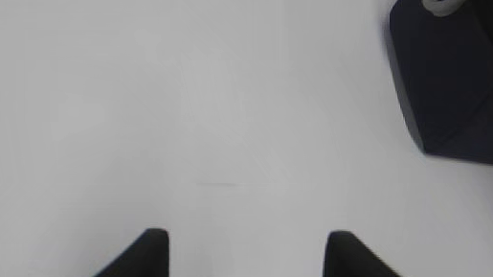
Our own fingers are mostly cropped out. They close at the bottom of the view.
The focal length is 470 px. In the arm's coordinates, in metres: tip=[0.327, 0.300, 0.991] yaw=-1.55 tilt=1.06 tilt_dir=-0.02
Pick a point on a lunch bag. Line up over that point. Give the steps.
Lunch bag: pixel (472, 54)
Spot straight below the gripper: below the picture
Offset right in the picture: about 0.201 m
Offset up in the picture: about 0.270 m
Picture right, in the arm's axes = (cos(yaw), sin(yaw)) = (cos(-1.55), sin(-1.55)) = (0.021, -1.000)
Picture up, in the arm's axes = (-sin(yaw), cos(yaw)) = (1.000, 0.021)
Move = offset right * picture right + offset up * picture up = 0.201 * (0.021, -1.000) + 0.270 * (1.000, 0.021) = (0.274, -0.195) m
New position = tip + move = (0.327, 0.300) + (0.274, -0.195) = (0.601, 0.105) m
Length of the move = sqrt(0.274^2 + (-0.195)^2) = 0.336 m
Already lined up (within 0.02 m)? 0.336 >= 0.02, so no
